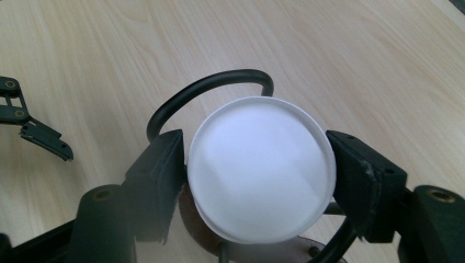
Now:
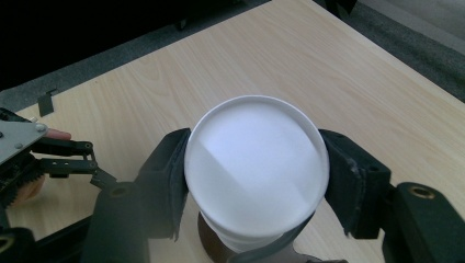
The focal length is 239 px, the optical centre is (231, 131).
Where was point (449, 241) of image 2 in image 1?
on the gripper
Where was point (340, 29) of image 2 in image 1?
out of view
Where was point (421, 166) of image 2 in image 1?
[458, 141]
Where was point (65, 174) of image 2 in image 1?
out of view
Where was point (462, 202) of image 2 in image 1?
out of view
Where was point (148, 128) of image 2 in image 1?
[118, 64]
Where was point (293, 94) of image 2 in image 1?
[311, 36]
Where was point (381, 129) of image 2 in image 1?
[415, 92]
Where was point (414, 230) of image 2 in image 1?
on the gripper
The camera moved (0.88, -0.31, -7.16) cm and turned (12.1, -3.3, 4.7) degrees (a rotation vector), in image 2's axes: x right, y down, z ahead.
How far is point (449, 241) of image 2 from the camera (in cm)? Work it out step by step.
Match in image 1: it moves with the camera, so can't triangulate
Depth ≈ 5.0 cm
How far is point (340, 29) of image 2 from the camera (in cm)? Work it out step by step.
Match in image 1: out of view, so can't triangulate
Depth ≈ 42.5 cm
